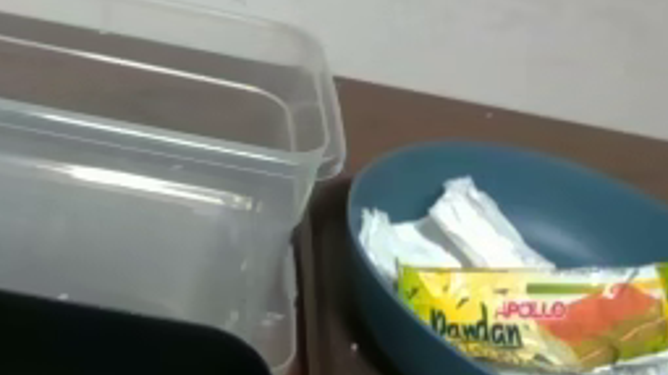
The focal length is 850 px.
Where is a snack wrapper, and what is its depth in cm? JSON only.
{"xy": [567, 318], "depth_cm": 37.0}
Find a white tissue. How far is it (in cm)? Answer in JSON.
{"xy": [462, 232], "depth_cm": 40.3}
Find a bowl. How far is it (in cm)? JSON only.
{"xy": [585, 218], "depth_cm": 44.1}
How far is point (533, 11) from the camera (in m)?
0.59
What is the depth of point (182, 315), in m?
0.34
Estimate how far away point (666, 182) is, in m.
0.57
